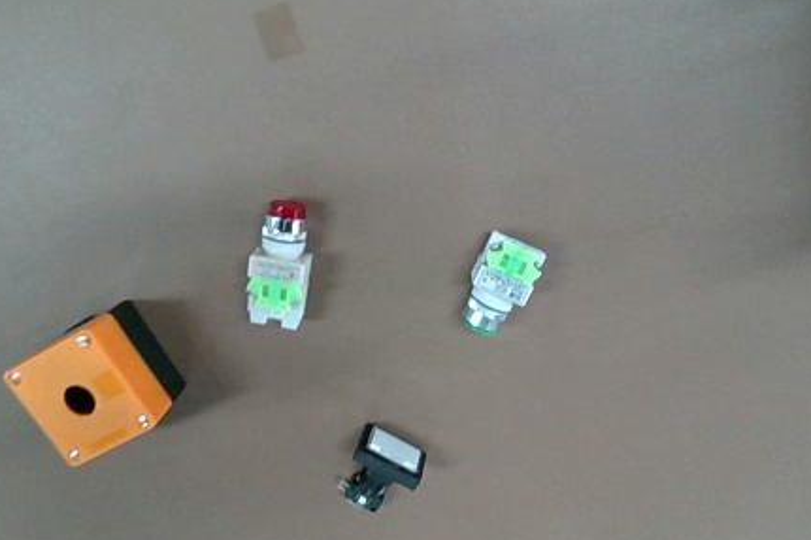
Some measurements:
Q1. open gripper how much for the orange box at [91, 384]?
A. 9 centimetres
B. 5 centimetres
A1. A

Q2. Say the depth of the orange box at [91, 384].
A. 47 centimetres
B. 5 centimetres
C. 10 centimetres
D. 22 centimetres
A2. A

